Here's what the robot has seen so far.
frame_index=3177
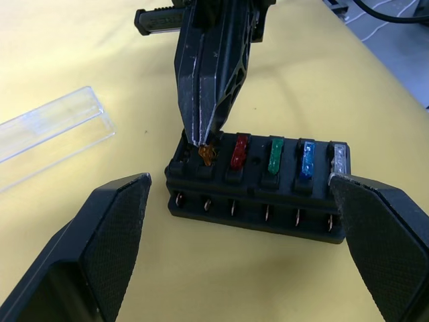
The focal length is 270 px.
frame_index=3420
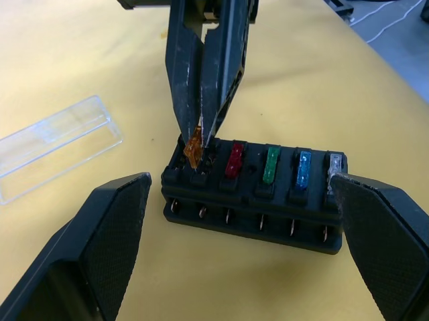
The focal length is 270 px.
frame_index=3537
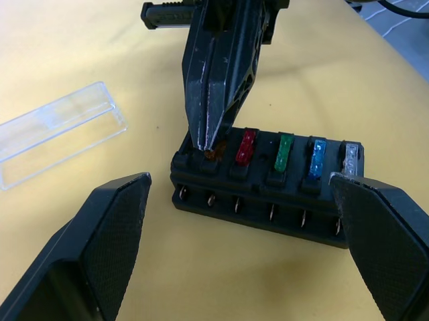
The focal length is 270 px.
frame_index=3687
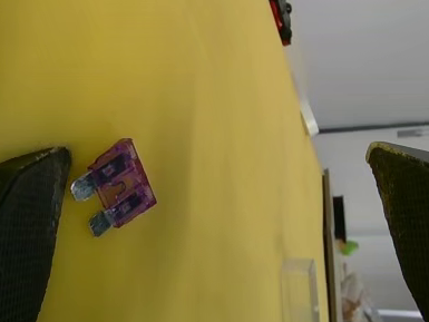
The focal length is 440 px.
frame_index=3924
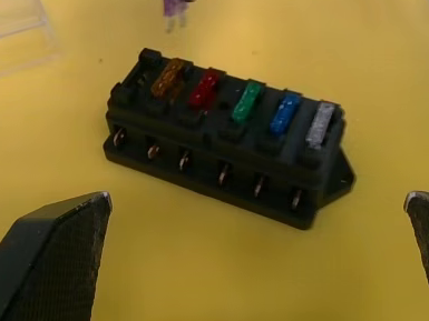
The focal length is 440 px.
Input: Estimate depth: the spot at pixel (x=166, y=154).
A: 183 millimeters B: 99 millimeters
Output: A
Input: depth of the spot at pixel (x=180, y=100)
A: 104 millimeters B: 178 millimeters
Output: B
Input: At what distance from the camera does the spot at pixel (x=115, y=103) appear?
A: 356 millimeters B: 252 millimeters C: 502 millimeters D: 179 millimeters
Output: D
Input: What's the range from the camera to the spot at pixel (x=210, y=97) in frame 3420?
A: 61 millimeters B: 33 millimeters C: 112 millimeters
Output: C
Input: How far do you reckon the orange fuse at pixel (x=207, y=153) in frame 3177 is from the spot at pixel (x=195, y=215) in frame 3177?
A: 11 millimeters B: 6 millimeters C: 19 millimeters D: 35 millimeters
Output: D
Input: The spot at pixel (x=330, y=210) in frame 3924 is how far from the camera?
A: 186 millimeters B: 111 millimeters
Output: A
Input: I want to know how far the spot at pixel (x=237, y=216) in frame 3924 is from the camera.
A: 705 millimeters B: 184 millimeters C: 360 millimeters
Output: B
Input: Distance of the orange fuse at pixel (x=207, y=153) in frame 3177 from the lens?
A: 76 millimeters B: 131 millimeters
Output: B
